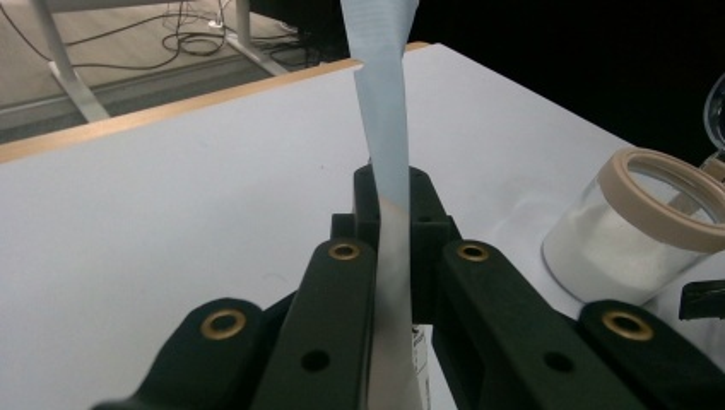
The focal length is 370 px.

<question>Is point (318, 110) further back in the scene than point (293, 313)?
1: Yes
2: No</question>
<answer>1</answer>
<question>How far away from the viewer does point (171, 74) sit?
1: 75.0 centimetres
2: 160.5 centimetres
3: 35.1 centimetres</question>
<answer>2</answer>
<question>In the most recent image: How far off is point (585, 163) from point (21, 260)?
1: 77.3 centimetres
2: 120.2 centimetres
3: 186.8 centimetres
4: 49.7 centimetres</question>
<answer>4</answer>
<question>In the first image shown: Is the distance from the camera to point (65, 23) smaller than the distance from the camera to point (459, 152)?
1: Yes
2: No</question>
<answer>2</answer>
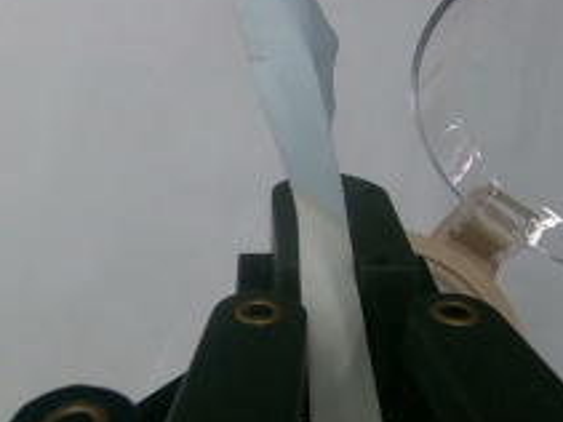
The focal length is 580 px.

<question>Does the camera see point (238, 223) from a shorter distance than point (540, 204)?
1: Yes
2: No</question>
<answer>2</answer>
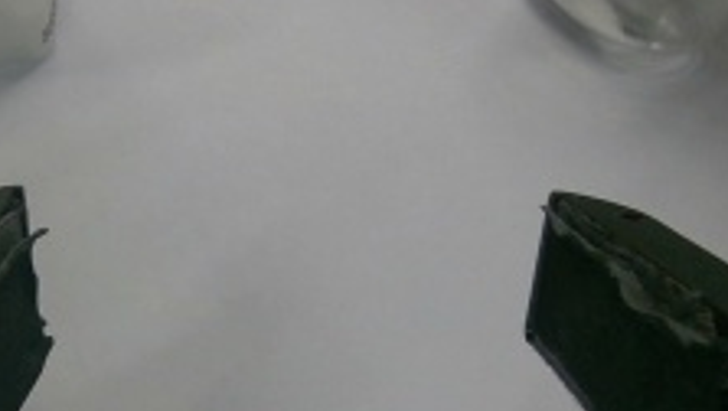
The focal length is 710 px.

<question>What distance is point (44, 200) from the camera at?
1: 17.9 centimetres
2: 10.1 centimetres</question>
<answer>1</answer>
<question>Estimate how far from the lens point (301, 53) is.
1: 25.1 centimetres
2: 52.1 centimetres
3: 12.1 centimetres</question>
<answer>1</answer>
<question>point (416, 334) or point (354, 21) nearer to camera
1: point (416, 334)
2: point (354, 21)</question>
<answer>1</answer>
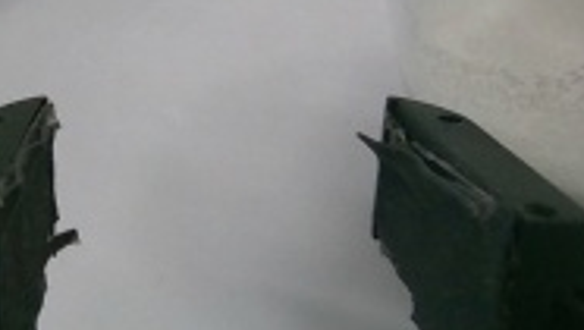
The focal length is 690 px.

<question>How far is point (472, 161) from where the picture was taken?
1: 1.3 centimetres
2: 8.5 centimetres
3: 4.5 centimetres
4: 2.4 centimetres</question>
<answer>2</answer>
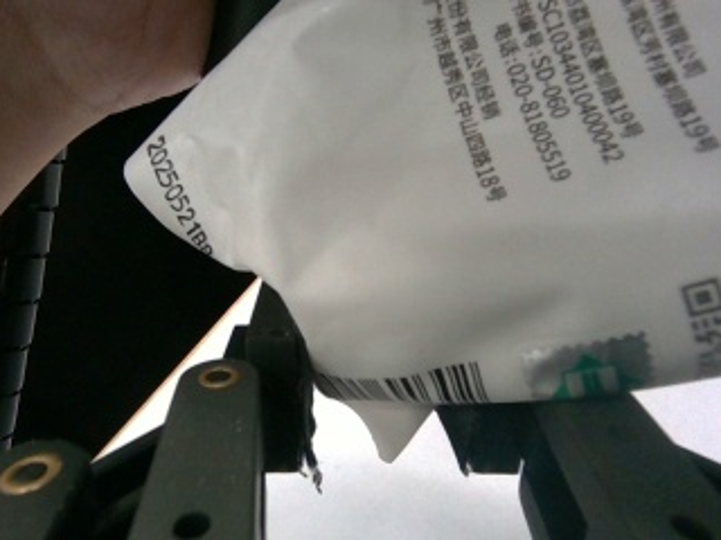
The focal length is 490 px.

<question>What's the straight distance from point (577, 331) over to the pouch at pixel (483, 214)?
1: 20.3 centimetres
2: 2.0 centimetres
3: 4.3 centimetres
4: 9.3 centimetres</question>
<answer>2</answer>
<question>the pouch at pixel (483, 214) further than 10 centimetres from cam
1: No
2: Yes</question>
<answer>1</answer>
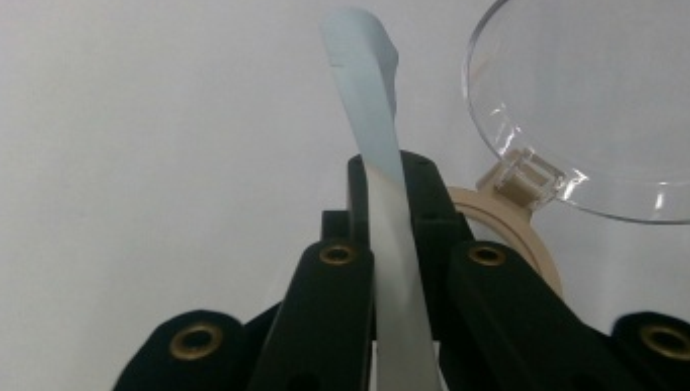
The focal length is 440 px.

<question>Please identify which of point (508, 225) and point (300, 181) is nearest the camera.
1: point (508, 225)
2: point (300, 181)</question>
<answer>1</answer>
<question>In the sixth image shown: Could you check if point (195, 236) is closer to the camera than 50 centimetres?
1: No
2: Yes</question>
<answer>2</answer>
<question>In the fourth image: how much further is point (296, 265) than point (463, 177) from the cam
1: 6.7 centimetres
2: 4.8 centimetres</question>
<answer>1</answer>
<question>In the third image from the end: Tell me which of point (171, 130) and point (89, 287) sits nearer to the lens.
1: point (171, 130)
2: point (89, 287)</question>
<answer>2</answer>
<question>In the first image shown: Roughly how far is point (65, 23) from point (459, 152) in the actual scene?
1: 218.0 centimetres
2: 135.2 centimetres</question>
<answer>1</answer>
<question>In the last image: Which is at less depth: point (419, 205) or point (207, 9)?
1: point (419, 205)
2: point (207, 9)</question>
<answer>1</answer>
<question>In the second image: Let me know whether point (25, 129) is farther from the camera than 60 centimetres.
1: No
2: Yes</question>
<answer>1</answer>
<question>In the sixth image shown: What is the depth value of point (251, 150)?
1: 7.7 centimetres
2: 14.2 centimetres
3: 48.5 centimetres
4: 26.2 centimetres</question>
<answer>4</answer>
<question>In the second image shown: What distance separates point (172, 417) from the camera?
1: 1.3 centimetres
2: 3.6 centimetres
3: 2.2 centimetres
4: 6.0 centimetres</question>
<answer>4</answer>
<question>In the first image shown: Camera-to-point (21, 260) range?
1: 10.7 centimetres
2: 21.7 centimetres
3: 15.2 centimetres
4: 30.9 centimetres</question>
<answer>2</answer>
